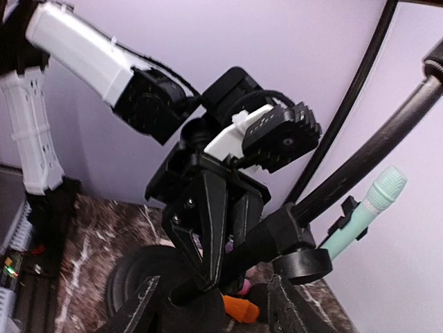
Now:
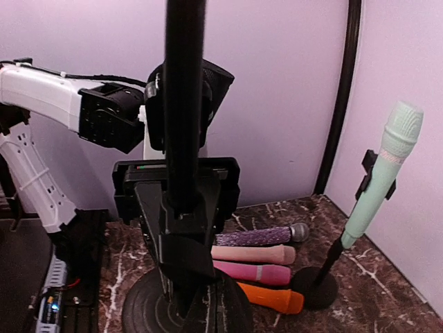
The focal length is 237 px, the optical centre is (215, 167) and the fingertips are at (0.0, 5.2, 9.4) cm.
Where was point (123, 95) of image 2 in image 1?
[171, 88]
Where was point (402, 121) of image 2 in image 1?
[390, 182]
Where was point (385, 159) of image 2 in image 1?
[367, 208]
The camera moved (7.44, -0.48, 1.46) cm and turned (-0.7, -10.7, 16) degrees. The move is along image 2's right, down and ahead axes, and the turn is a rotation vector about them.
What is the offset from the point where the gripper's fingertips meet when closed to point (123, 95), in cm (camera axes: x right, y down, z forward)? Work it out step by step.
Match in image 1: (171, 88)
Lens distortion: large, but it has little effect on this depth
Corrected for the turn = (171, 88) rotated by (0.7, 10.7, -16) degrees = (195, 96)
Shift in x = 195 - 123 = 72 px
Pixels from centre = 195 - 215 = -20 px
Depth = (focal length · move right - pixels from centre · move ahead) / shift = (237 · 7.44 - (-20) · 1.46) / 72 = (1763.28 - (-29.2)) / 72 = 1792.48 / 72 = 24.9 cm
Right of the camera ≈ -10.4 cm
Down from the camera ≈ -8.2 cm
Offset = (right, down, depth) - fingertips = (-10.4, -8.2, 24.9) - (0.0, 5.2, 9.4) = (-10.4, -13.4, 15.5) cm
If I closed now, would that point be between the fingertips? no
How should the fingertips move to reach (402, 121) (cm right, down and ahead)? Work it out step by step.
Match in image 1: (390, 182)
Lens distortion: too large to triangulate
Depth ≈ 19.9 cm
Right of the camera ≈ 20.4 cm
Down from the camera ≈ -5.0 cm
Offset = (right, down, depth) - fingertips = (20.4, -5.0, 19.9) - (0.0, 5.2, 9.4) = (20.4, -10.2, 10.5) cm
If I closed now, would that point be between the fingertips? no
